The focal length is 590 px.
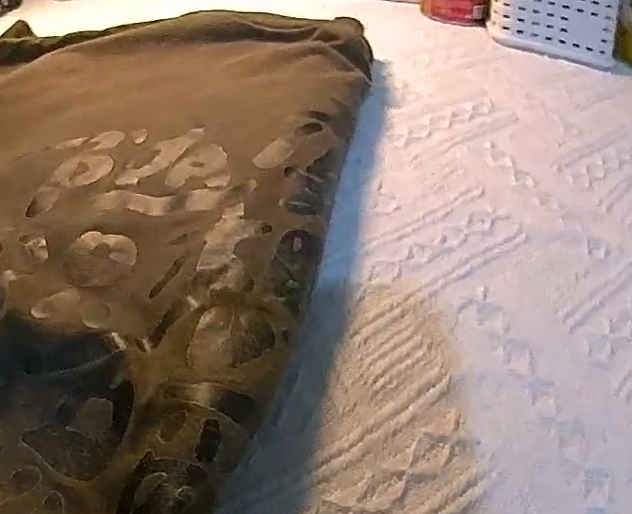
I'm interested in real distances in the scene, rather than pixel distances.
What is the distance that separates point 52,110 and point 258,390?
197 millimetres

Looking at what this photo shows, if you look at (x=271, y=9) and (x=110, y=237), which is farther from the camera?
(x=271, y=9)

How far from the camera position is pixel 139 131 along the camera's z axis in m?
0.247

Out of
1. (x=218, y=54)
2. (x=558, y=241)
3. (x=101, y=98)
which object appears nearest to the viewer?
(x=558, y=241)

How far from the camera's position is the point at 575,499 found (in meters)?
0.141

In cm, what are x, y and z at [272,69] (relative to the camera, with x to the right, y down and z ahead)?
(-1.8, -9.6, 29.0)

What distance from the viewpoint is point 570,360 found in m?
0.178

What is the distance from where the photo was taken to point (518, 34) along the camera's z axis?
15.31 inches

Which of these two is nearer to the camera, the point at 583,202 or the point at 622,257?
the point at 622,257

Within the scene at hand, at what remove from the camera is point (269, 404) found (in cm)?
14.9

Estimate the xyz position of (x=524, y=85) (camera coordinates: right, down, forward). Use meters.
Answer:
(0.133, -0.109, 0.340)

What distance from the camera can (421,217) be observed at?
231 millimetres

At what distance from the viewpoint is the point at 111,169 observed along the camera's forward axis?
224 millimetres

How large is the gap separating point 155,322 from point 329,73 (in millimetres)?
175

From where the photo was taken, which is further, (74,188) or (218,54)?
(218,54)

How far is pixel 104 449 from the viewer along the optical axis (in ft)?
0.442

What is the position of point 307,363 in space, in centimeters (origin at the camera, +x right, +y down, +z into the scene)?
(-0.2, 3.1, 17.4)

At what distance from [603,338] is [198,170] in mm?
159

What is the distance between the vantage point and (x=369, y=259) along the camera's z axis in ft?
0.690

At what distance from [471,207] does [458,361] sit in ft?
0.271

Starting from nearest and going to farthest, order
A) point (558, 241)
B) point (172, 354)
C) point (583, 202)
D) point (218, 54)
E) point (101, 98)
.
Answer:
point (172, 354) < point (558, 241) < point (583, 202) < point (101, 98) < point (218, 54)

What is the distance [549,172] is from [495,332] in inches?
4.50
